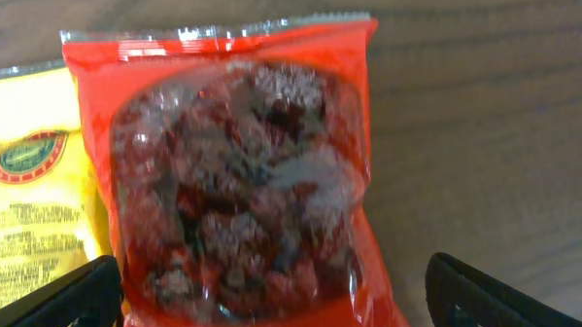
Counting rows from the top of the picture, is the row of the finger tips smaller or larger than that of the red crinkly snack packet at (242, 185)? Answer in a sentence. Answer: The row number is larger for the finger tips.
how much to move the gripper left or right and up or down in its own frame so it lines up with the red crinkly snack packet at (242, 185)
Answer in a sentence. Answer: Move the gripper 0.3 inches left and 1.0 inches up.
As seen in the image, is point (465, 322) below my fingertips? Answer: Yes.
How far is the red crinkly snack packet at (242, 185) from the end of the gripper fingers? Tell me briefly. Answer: Something like 1.2 inches.
